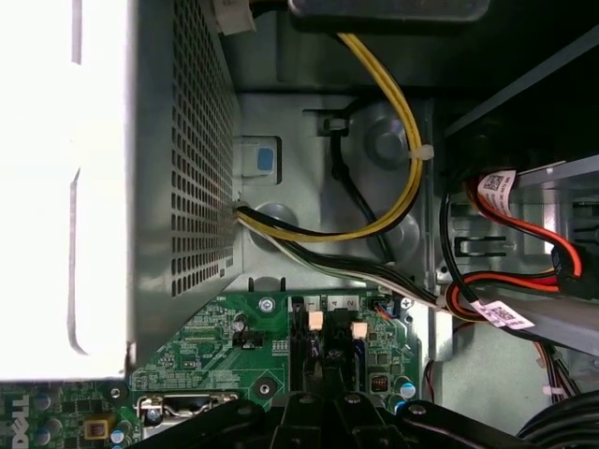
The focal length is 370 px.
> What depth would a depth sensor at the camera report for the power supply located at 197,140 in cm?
9.3 centimeters
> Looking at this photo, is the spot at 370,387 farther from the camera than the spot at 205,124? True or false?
true
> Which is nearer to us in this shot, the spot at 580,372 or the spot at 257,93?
the spot at 580,372
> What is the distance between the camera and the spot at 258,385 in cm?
19.0 centimeters
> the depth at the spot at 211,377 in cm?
18.9 centimeters
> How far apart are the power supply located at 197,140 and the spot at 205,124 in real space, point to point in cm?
1.3 centimeters
